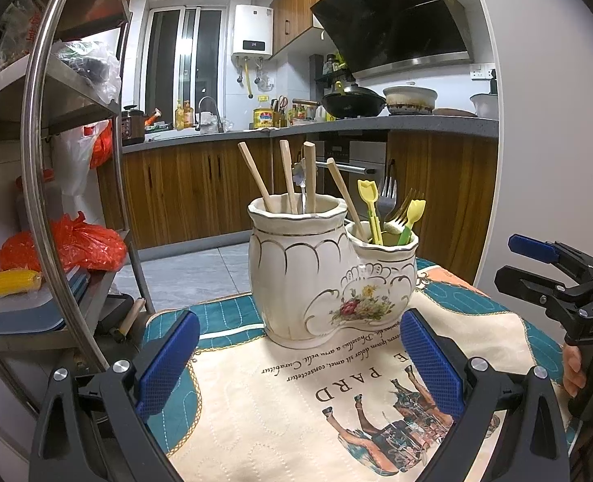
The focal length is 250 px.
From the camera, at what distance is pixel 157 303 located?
1092mm

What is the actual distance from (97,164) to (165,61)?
130.6 centimetres

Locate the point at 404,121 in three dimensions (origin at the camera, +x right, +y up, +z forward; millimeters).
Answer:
(314, 352, 624)

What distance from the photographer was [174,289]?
3.994 feet

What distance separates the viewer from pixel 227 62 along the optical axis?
171.7 centimetres

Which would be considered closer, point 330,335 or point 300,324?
point 300,324

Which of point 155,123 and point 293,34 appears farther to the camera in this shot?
point 155,123

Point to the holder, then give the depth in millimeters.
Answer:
(329, 271), 193 millimeters

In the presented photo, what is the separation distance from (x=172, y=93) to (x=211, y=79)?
38.1cm

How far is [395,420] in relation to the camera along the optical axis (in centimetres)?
14.2

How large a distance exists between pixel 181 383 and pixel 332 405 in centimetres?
12.8

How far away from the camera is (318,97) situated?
1848mm

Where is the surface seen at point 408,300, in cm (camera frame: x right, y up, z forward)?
(11.4, -6.0, 23.2)

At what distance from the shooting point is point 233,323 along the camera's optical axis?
25.5 cm

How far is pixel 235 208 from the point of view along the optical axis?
1669 mm

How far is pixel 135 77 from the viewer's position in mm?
1374

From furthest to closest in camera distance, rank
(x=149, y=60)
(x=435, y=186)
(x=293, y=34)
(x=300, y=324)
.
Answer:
(x=149, y=60), (x=293, y=34), (x=435, y=186), (x=300, y=324)

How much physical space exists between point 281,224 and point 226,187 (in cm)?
152.1
